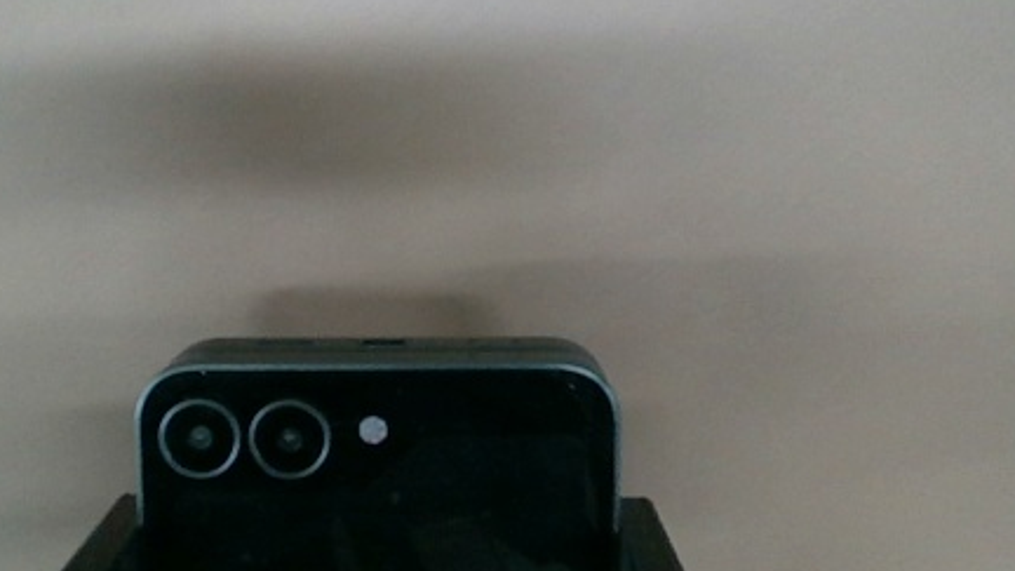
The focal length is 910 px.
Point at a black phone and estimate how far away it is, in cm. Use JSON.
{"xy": [379, 518], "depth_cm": 13.3}
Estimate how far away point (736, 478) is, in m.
0.21
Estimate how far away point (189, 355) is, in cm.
13.5
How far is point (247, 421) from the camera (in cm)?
13.0
